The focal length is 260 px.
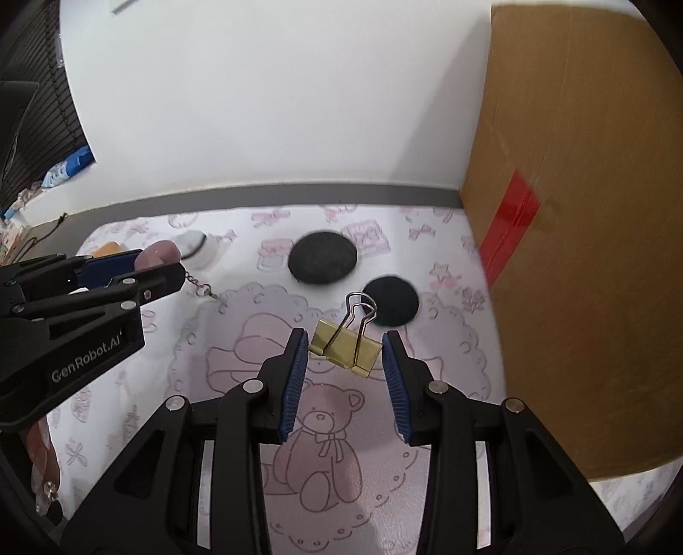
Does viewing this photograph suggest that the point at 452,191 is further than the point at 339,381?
Yes

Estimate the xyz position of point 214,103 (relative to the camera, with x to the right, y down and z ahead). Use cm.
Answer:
(-13.6, -17.6, 21.3)

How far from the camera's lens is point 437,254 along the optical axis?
221mm

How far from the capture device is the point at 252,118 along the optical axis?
0.762ft

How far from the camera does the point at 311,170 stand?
0.935 ft

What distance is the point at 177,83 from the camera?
186 millimetres

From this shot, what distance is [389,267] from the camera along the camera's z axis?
0.213 m

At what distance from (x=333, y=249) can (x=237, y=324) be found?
9.5 centimetres

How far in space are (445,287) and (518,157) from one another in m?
0.116

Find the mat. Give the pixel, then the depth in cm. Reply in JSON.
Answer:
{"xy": [239, 342], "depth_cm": 17.3}

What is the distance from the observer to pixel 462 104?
20.6 centimetres

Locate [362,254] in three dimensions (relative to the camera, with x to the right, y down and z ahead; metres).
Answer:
(0.016, -0.013, 0.223)

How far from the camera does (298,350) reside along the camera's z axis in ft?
0.320

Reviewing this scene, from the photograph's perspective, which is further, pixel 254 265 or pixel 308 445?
pixel 254 265

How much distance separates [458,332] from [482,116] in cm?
19.8

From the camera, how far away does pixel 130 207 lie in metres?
0.296

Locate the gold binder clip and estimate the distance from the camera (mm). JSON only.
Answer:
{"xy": [346, 348], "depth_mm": 118}

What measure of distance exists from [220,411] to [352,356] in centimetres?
6.9
